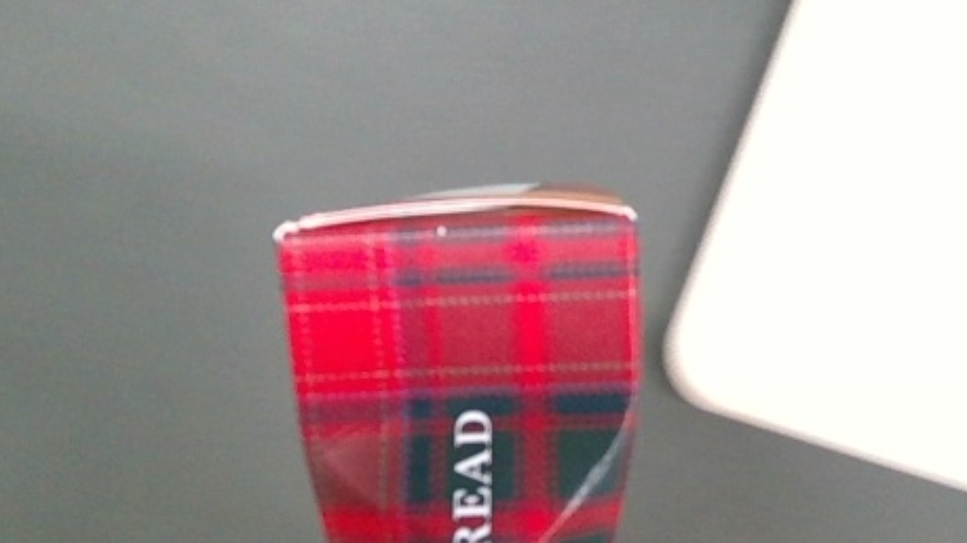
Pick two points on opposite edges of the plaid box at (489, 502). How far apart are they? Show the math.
Real size ≈ 3.5 cm
Edges: (325, 524), (620, 486)
Size in pixels = √((620 − 325)² + (524 − 486)²) = 297 px
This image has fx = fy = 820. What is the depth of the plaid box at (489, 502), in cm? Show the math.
Distance = focal length × real size ÷ size in pixels = 820 × 3.5 ÷ 297 = 9.7 cm
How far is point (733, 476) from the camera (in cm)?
44.5
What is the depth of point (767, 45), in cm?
39.4
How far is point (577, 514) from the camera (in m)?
0.098
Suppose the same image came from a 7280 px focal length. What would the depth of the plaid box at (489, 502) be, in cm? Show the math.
Distance = focal length × real size ÷ size in pixels = 7280 × 3.5 ÷ 297 = 85.8 cm
